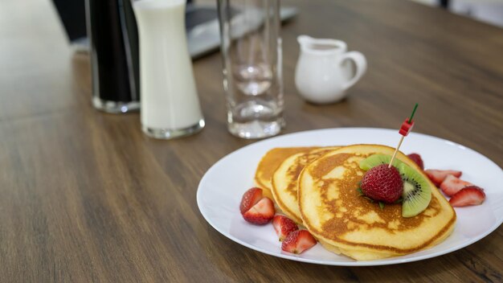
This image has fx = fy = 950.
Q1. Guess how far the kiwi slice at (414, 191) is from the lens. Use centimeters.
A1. 76.3 centimeters

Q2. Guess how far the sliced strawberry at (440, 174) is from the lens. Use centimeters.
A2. 83.1 centimeters

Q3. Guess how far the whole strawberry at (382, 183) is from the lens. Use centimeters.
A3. 73.8 centimeters

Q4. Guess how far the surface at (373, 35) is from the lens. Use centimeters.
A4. 130.5 centimeters

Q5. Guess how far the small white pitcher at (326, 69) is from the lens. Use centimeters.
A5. 105.9 centimeters

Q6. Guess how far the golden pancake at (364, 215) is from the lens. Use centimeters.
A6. 74.9 centimeters

